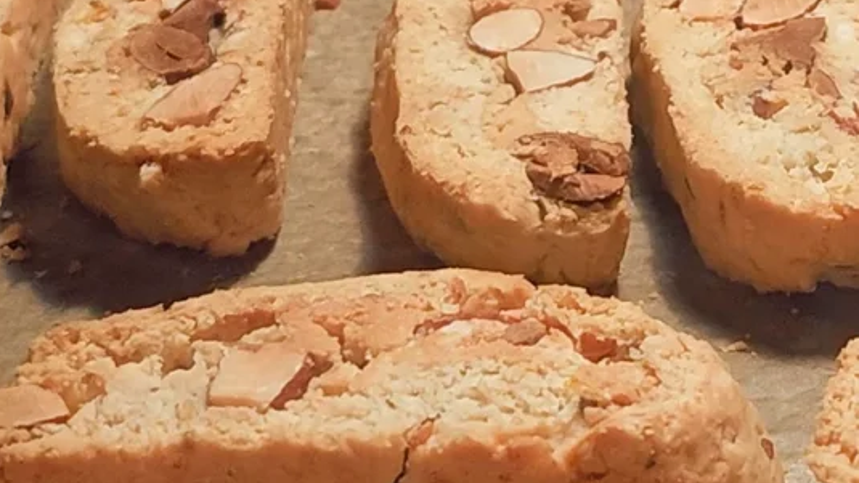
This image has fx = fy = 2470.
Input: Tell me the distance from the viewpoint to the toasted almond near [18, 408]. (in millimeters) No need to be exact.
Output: 355 mm.
